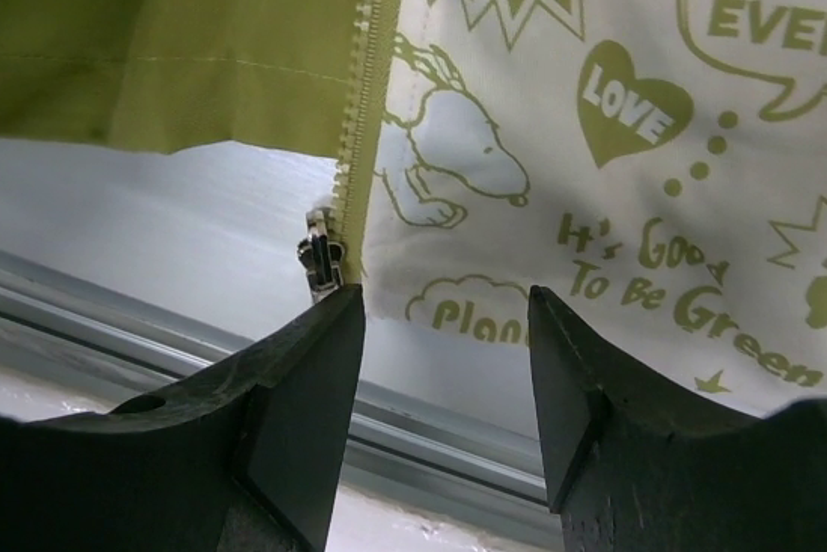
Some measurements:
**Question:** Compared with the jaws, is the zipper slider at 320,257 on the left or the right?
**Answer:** Left

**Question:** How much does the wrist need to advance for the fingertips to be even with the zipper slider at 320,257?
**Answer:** Around 1.3 centimeters

